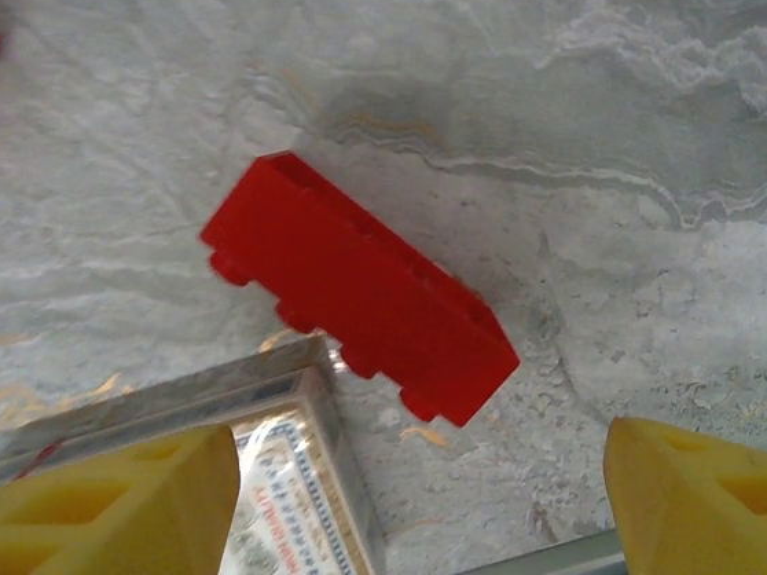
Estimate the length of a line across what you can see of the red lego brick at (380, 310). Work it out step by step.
Physical span ≈ 6.3 cm
Opposite edges: (230, 194), (489, 394)
Apparent span = √((489 − 230)² + (394 − 194)²) = 327 px
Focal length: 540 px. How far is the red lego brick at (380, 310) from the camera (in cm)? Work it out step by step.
Depth = focal length × physical span ÷ apparent span = 540 × 6.3 ÷ 327 = 10.4 cm
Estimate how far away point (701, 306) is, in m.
0.140
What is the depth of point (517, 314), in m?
0.136
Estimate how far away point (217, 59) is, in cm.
12.0
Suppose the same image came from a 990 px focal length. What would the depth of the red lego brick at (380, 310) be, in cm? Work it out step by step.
Depth = focal length × physical span ÷ apparent span = 990 × 6.3 ÷ 327 = 19.1 cm
